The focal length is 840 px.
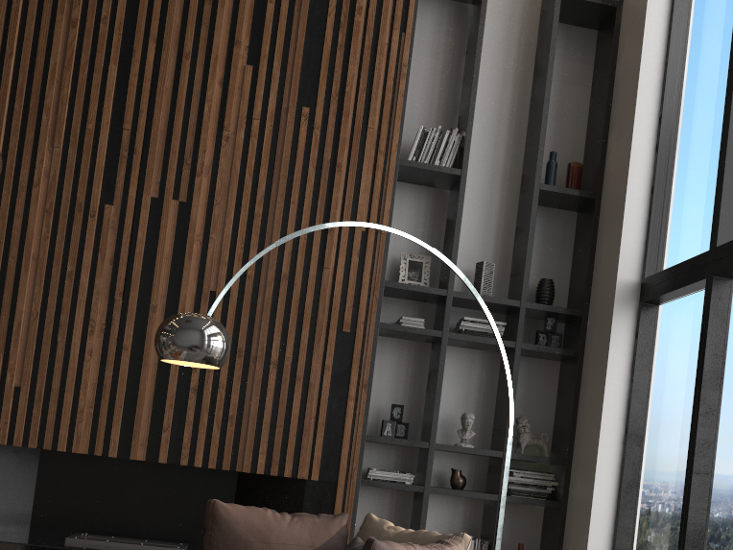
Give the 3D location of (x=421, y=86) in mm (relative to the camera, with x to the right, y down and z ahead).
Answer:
(395, -1302, 6256)

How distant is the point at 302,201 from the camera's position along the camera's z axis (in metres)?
5.49

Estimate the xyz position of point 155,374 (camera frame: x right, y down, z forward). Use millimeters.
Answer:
(-1286, 608, 5147)

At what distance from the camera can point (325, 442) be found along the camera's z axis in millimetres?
5201

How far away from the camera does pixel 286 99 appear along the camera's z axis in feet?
18.3

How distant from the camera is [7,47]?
541cm

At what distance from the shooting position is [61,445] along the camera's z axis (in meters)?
4.98

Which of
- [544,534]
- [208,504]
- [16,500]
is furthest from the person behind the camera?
[544,534]

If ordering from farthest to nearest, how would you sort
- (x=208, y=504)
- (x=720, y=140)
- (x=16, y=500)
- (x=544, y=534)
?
(x=544, y=534) > (x=16, y=500) > (x=720, y=140) > (x=208, y=504)

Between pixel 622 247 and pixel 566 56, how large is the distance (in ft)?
5.72

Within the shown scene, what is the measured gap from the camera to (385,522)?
4.16 metres

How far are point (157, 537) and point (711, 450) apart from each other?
348cm

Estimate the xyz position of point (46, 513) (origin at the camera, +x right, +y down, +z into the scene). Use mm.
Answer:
(-2079, 1531, 5334)

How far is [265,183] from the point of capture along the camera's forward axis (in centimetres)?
545

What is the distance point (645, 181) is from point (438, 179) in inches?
53.6

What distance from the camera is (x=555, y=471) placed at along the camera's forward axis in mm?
5694

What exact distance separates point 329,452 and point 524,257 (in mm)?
1887

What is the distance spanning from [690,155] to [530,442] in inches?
81.9

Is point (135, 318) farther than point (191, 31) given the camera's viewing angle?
No

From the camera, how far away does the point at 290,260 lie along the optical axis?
212 inches

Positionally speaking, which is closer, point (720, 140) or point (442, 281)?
point (720, 140)

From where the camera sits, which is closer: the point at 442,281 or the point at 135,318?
the point at 135,318

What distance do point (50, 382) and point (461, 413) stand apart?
2698 millimetres
